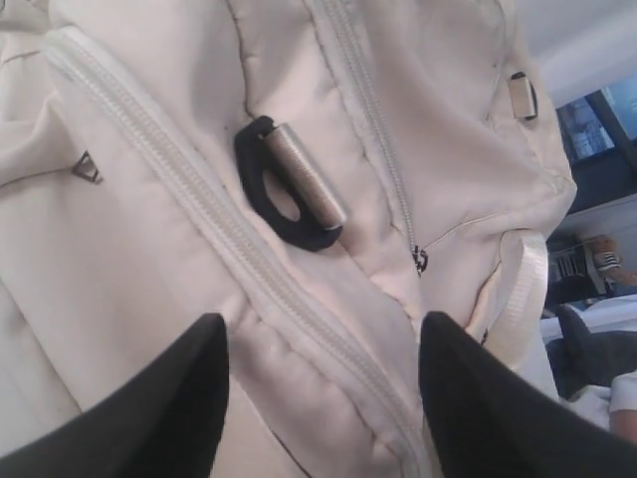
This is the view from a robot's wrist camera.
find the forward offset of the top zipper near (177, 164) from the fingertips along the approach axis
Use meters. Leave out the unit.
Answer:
0.031
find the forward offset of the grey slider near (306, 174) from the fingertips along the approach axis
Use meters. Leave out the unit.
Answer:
0.062
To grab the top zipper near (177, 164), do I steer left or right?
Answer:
left
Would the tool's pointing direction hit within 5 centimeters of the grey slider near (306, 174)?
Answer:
Yes
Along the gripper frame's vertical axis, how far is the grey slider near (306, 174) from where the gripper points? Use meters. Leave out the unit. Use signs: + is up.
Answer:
0.026
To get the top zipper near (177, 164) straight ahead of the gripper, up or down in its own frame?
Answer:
up
